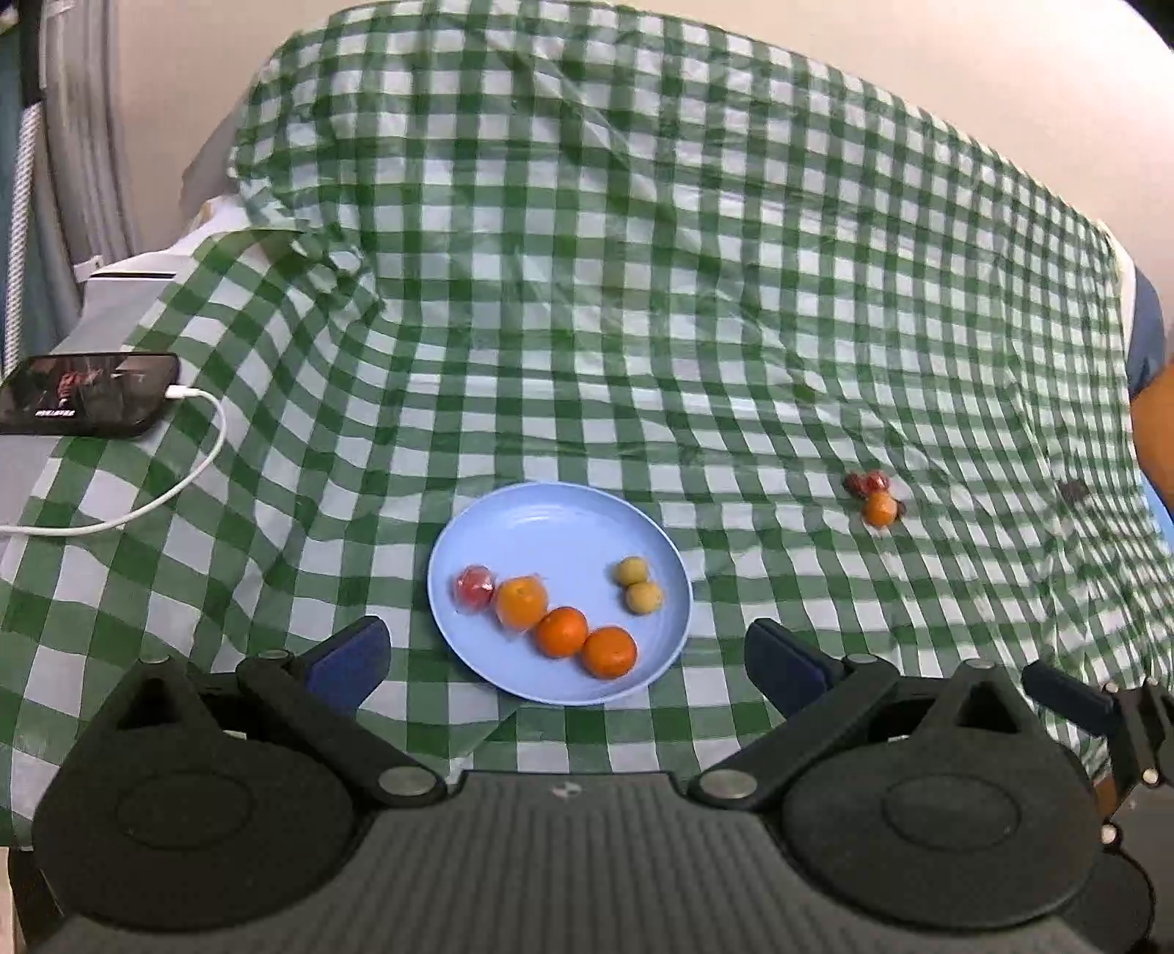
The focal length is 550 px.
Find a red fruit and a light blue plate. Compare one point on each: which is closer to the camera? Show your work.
Red fruit: pixel (475, 581), depth ≈ 38.6 cm
Light blue plate: pixel (564, 534), depth ≈ 45.7 cm
Depths: 38.6 < 45.7
Answer: red fruit
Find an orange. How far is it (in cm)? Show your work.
Pixel: (609, 650)
Edge pixels: (583, 665), (632, 640)
Size in the image = √((632 − 583)² + (665 − 640)²) = 55 px
Actual size ≈ 3.8 cm
Distance = focal length × actual size ÷ size in the image = 550 × 3.8 ÷ 55 = 38.0 cm
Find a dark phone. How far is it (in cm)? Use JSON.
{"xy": [108, 392], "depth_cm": 25.6}
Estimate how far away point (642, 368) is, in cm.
64.5
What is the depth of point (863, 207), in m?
0.621
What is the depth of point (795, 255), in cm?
64.2
